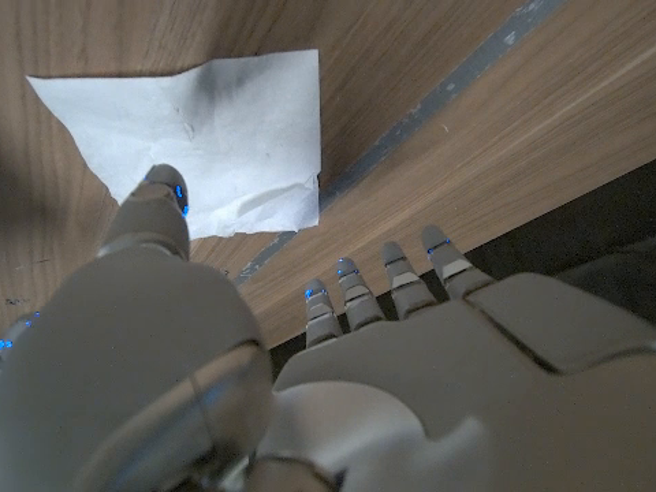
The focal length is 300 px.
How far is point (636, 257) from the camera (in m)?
0.308
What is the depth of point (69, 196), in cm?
22.7
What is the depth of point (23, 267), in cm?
29.8
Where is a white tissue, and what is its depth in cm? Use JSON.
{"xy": [220, 120], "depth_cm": 18.7}
